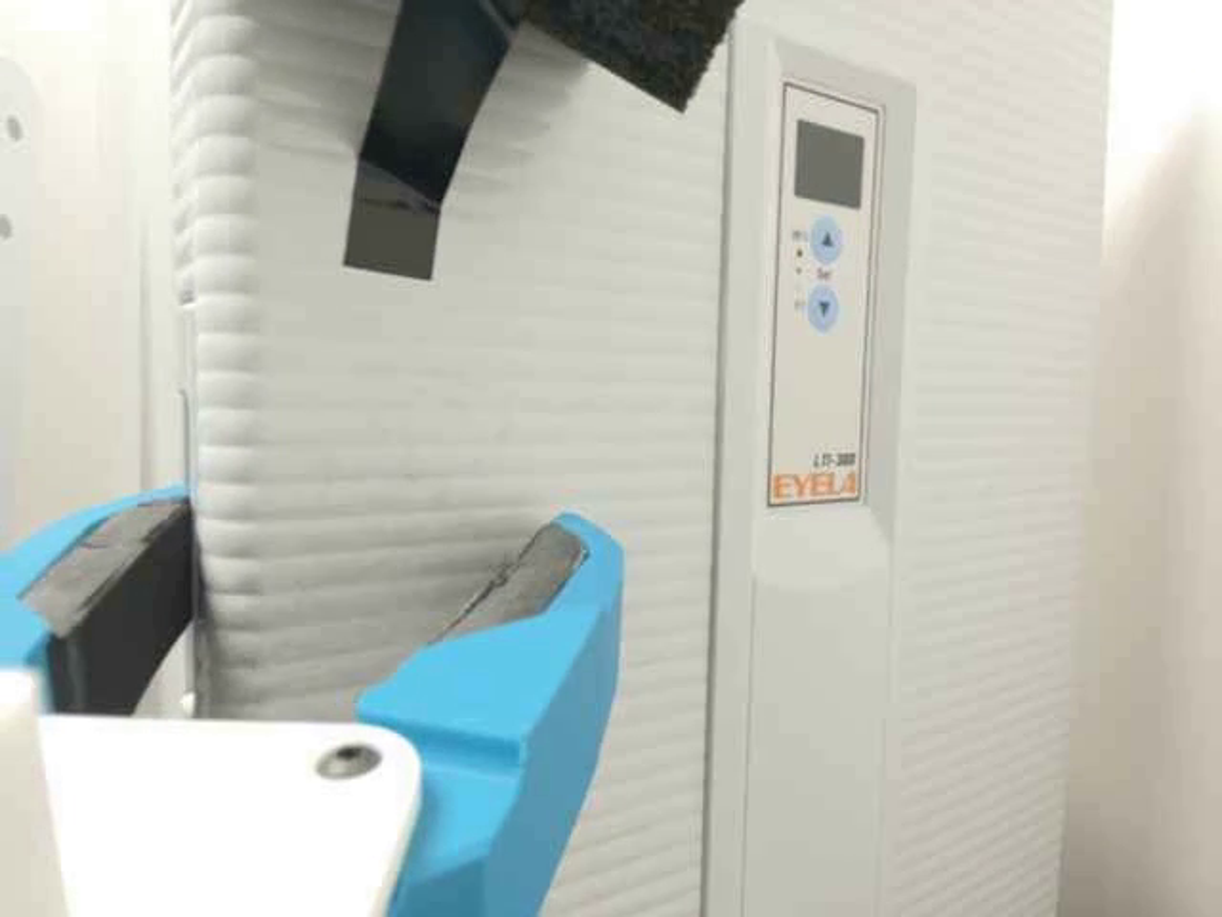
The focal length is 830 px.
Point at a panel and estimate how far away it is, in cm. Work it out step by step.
Pixel: (823, 394)
Edges: (814, 503), (832, 95)
Span in pixels = √((832 − 814)² + (503 − 95)²) = 408 px
Physical span ≈ 10.2 cm
Depth = focal length × physical span ÷ span in pixels = 830 × 10.2 ÷ 408 = 20.8 cm
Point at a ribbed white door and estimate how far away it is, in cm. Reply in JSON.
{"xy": [478, 383], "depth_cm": 16.2}
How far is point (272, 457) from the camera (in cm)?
13.8
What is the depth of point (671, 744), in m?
0.187
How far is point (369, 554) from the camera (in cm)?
14.6
